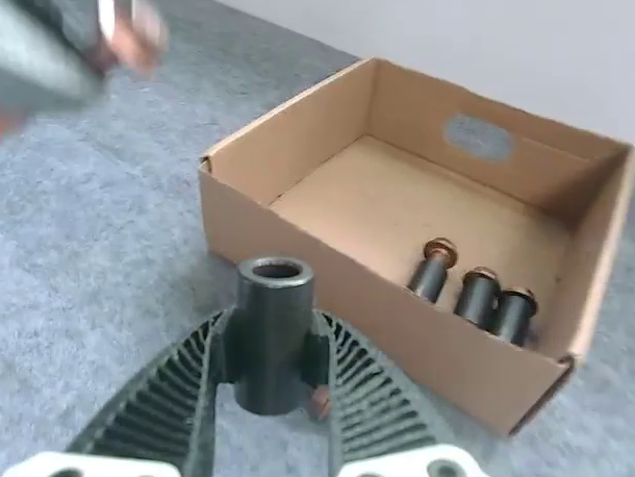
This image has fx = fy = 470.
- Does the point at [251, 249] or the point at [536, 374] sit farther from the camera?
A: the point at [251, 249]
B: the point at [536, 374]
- A
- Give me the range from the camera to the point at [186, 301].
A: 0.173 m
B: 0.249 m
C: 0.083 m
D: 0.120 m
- B
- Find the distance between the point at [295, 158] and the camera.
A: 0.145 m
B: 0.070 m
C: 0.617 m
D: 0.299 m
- D
